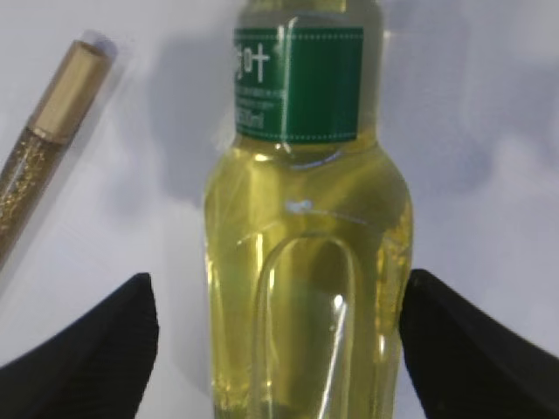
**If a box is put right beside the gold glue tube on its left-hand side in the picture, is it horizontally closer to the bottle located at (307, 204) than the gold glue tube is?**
no

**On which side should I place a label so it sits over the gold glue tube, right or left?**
left

